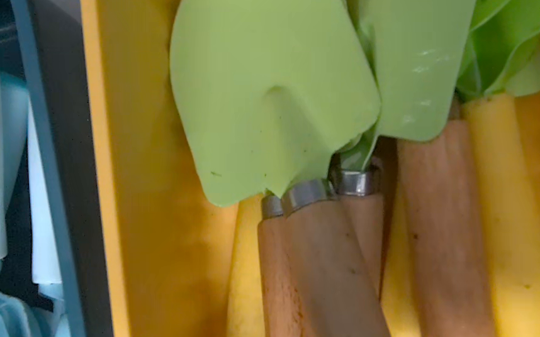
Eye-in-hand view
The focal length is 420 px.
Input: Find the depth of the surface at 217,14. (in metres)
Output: About 0.156 m.
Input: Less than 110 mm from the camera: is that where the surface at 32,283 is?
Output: No
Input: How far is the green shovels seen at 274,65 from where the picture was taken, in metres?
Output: Maybe 0.150 m.
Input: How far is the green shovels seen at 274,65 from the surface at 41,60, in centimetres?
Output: About 7.6 cm, straight-line.
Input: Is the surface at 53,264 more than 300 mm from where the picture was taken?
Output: No
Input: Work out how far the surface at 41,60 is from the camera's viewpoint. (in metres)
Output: I'd say 0.147 m.
